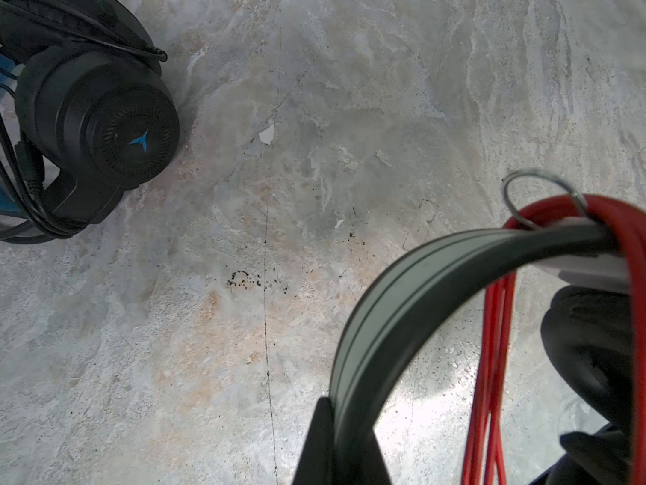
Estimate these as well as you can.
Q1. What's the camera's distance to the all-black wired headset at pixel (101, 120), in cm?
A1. 20.9cm

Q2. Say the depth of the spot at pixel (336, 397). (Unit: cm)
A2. 7.5cm

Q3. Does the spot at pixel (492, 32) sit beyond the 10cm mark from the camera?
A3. Yes

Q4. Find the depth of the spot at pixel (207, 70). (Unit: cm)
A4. 30.9cm

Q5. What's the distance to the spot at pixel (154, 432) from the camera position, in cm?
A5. 25.7cm

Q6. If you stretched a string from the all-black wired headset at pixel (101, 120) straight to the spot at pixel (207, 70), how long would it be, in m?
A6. 0.137m

